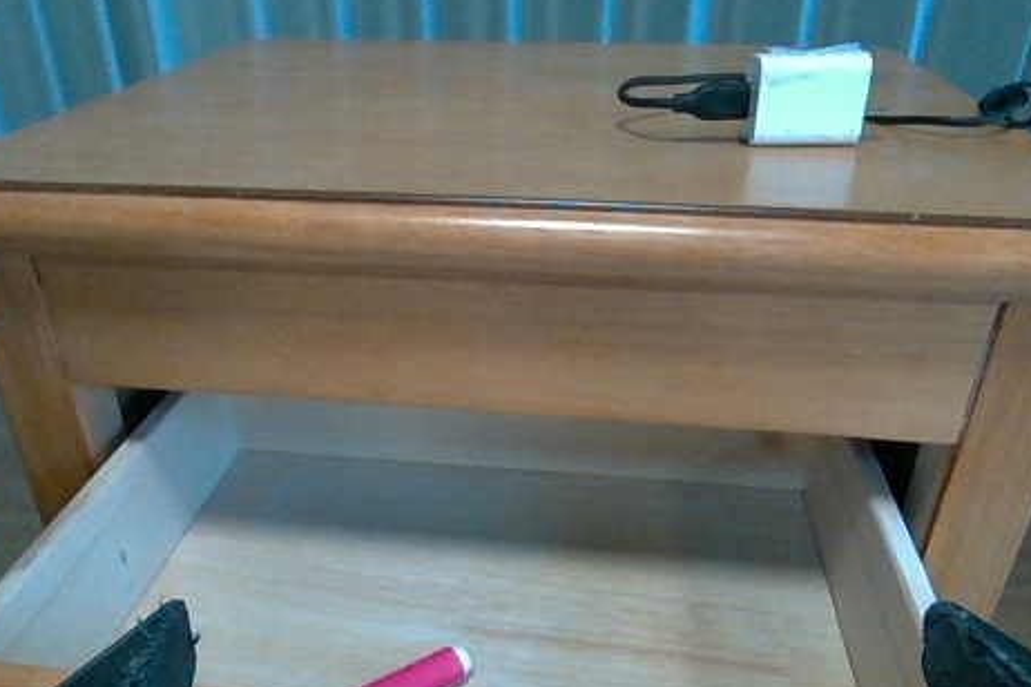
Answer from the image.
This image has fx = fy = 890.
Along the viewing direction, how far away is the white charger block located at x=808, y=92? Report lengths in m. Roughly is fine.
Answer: It's about 0.35 metres away.
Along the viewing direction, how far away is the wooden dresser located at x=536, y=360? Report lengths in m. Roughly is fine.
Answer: It's about 0.34 metres away.
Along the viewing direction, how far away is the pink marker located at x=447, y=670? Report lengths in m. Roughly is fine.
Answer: It's about 0.37 metres away.
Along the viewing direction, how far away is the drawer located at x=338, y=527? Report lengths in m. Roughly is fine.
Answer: It's about 0.47 metres away.
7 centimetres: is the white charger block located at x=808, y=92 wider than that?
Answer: no
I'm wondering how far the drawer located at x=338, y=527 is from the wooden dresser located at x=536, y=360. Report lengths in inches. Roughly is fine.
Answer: ~7 inches
